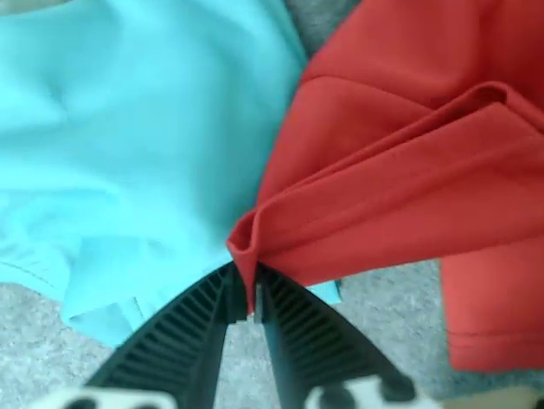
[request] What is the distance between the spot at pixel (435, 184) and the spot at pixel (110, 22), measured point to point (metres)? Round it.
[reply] About 0.12 m
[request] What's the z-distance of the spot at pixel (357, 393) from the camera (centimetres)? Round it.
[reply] About 7 cm
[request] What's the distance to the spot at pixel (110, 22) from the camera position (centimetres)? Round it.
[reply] About 13 cm
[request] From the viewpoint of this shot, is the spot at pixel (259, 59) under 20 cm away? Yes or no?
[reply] Yes
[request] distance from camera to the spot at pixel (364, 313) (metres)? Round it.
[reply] About 0.18 m
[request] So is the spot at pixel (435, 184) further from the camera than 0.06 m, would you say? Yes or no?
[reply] Yes
